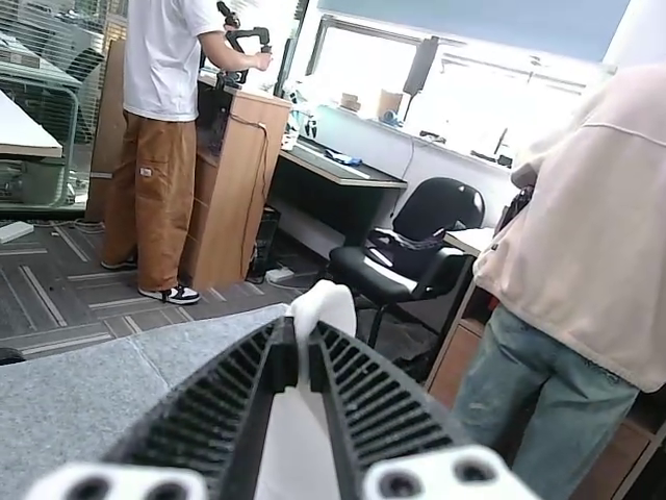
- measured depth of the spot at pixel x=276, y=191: 262 centimeters
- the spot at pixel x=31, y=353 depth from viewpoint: 149 centimeters
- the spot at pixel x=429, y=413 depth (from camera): 9 centimeters
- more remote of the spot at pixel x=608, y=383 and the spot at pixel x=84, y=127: The spot at pixel x=84, y=127
